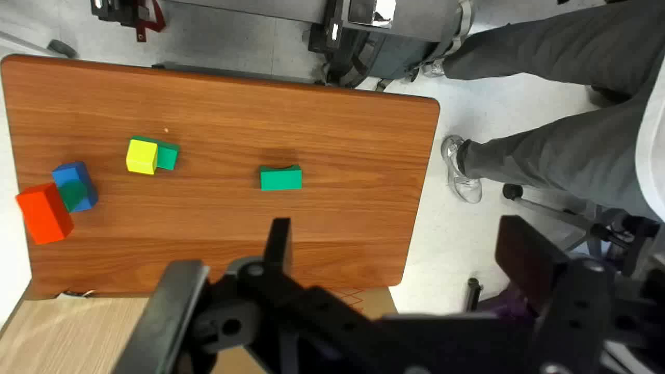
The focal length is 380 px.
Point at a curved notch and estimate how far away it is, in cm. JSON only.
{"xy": [281, 179], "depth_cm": 53.9}
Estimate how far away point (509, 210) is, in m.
1.546
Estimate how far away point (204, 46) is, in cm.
113.7
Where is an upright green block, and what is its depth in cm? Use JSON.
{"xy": [74, 195], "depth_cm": 47.6}
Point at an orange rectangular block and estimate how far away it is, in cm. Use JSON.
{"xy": [44, 213], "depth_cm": 40.5}
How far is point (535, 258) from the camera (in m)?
0.133
